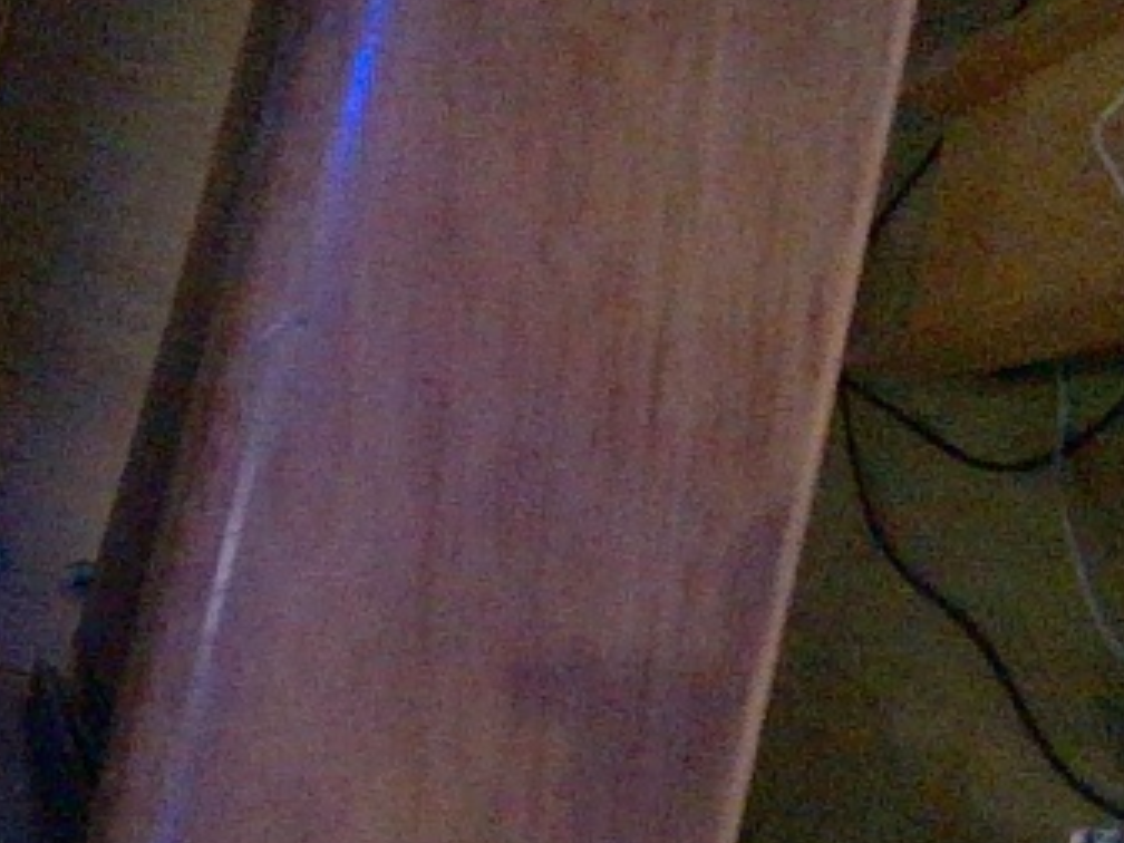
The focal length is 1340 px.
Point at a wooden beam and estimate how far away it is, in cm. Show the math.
Position in the image: (476, 540)
Opposite edges: (162, 473), (784, 605)
Size in pixels = sqrt((784 - 162)**2 + (605 - 473)**2) = 636 px
True size ~ 4.6 cm
Depth = focal length * true size / size in pixels = 1340 * 4.6 / 636 = 9.7 cm
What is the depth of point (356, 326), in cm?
9.1
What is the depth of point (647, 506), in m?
0.095
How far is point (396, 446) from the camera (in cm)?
9.2
